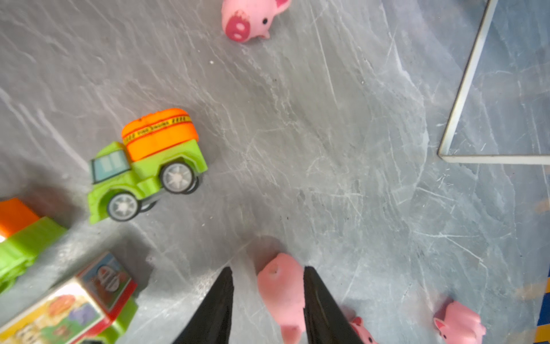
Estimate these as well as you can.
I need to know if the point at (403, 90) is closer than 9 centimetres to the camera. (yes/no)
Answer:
no
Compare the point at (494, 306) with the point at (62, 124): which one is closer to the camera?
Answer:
point at (62, 124)
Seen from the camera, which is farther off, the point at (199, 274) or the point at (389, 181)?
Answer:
point at (389, 181)
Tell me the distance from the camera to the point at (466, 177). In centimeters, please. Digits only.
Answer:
21.3
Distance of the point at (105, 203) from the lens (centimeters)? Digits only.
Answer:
7.4
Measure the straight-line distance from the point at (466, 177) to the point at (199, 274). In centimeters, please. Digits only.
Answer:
28.2
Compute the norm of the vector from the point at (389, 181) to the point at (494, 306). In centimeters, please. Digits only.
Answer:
25.5
